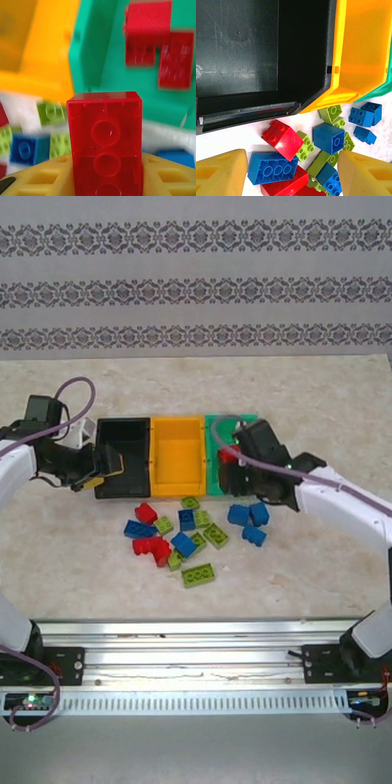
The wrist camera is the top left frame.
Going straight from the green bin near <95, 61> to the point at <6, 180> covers 13 centimeters.
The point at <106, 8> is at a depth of 17 centimeters.
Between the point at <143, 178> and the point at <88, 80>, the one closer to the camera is the point at <143, 178>.
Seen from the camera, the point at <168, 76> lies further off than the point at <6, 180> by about 10 centimeters.
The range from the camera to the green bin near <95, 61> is 17 centimeters.
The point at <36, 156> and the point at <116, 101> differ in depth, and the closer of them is the point at <116, 101>.
